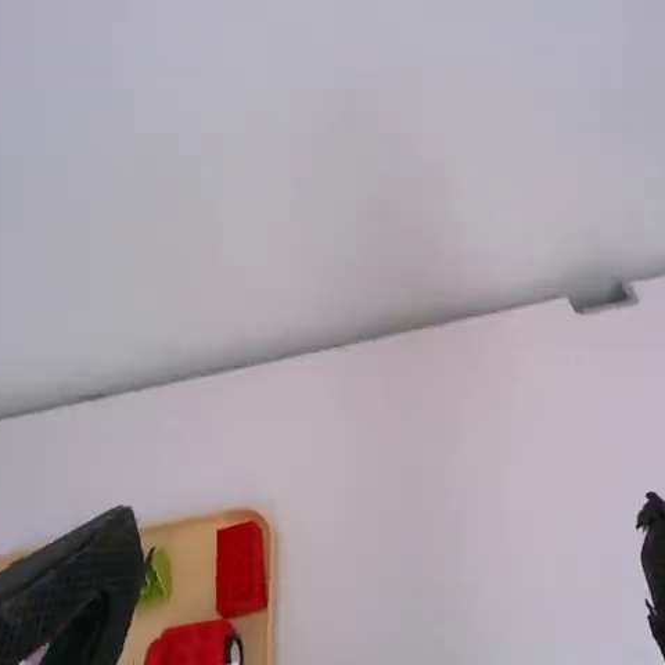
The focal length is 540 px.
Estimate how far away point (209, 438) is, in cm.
53.2
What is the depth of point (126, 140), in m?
0.44
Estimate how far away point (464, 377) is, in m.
0.53
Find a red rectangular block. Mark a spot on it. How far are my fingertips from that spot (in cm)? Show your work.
Where the fingertips would meet: at (392, 534), depth ≈ 9.5 cm
Red rectangular block: at (241, 568), depth ≈ 40.6 cm
Ahead = object depth - fingertip depth = 40.6 - 9.5 = 31.1 cm
Right of the fingertips ≈ -11.2 cm
Down from the fingertips ≈ 14.0 cm
Distance = √(ahead² + right² + down²) = √(31.1² + (-11.2)² + 14.0²) = 35.9 cm
